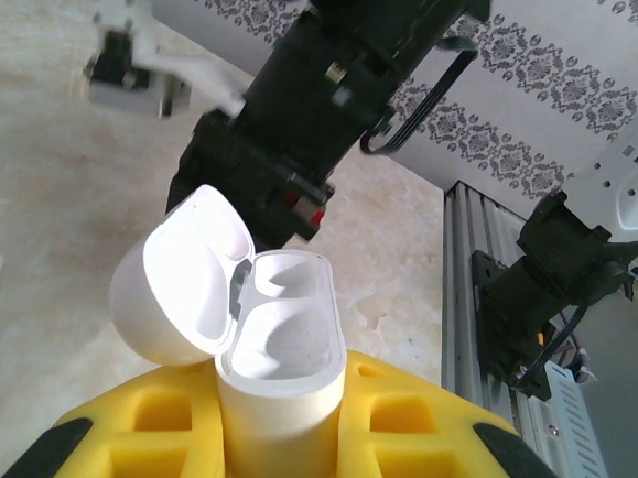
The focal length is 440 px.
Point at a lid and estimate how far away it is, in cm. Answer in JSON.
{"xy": [176, 284], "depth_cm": 6.7}
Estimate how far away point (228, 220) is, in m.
0.105
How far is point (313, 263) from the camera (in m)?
0.104
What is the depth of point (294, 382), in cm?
6.5
